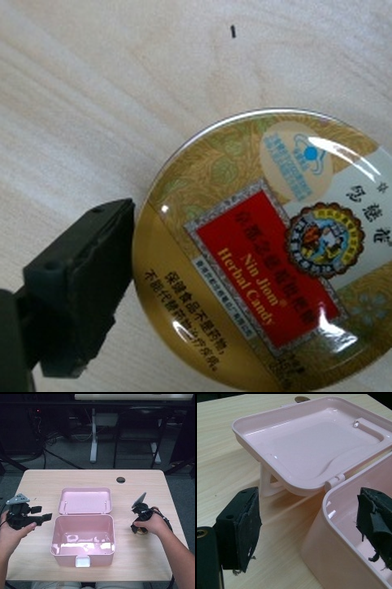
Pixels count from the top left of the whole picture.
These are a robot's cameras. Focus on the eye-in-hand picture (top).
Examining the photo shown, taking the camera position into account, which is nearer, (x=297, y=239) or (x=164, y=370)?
(x=297, y=239)

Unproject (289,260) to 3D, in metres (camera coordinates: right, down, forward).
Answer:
(0.021, 0.015, 0.079)

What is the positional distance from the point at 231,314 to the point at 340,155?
4.3cm

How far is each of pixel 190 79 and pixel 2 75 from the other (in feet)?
0.170

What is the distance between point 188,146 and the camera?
2.74 inches

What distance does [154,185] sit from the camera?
0.073 meters

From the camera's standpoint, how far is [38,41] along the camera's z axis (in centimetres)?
10.1

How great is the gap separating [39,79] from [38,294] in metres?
0.064

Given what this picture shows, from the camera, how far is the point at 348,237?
0.220 ft

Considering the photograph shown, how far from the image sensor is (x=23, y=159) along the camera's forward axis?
10.8cm

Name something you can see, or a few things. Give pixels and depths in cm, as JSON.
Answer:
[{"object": "round candy tin", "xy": [283, 245], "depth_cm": 7.8}]

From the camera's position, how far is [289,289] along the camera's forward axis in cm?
8.0

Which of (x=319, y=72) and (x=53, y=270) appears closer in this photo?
(x=53, y=270)

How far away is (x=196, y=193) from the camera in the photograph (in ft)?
0.227

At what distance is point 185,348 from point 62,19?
0.090m

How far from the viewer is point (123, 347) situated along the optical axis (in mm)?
118

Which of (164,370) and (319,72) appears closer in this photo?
(319,72)

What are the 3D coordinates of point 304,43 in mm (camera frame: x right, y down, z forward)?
(29, -41, 92)
